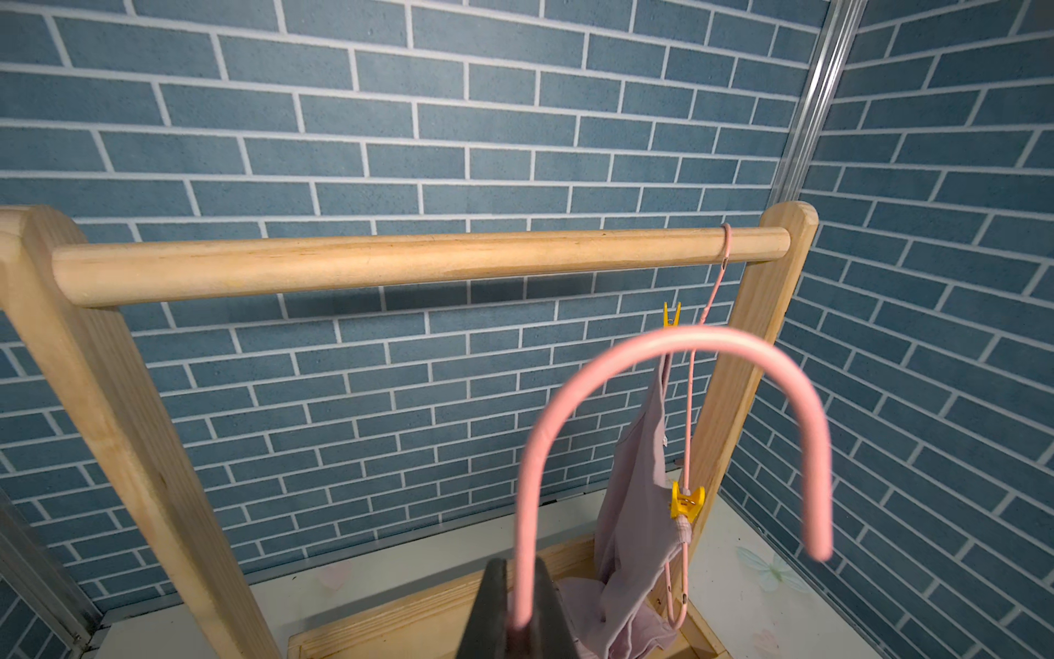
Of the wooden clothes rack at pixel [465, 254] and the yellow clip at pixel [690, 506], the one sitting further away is the yellow clip.
